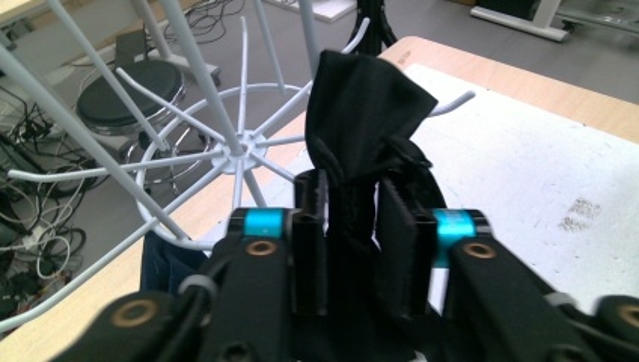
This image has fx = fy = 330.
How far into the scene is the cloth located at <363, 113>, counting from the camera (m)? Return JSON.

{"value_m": 0.09}

